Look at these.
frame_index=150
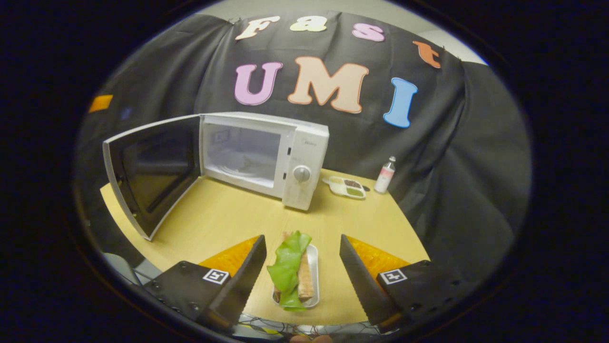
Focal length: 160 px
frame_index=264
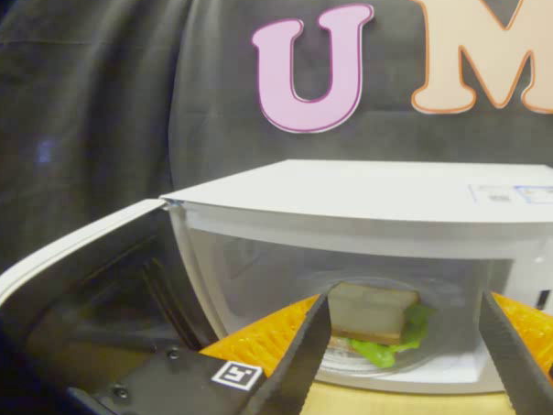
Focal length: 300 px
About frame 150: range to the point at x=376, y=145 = 0.702 m.
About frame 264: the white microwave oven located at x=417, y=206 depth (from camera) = 0.181 m.
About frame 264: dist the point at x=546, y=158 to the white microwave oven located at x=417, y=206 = 0.426 m.
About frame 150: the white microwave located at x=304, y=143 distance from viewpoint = 0.345 m.
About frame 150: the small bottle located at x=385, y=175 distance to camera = 0.603 m.
